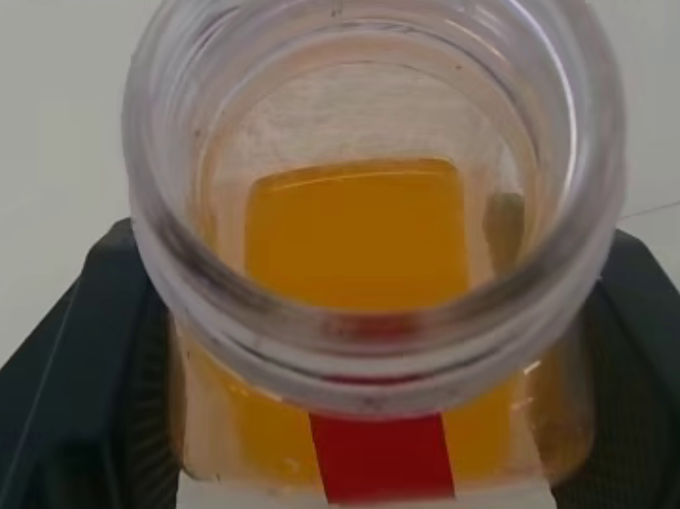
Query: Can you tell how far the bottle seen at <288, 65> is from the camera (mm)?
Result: That's 85mm.
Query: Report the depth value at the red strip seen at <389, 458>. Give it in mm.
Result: I'd estimate 66mm.
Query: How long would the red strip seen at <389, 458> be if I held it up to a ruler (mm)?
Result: 12mm or so.
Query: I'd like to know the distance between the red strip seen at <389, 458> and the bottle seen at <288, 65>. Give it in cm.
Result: Estimated: 4.2cm.
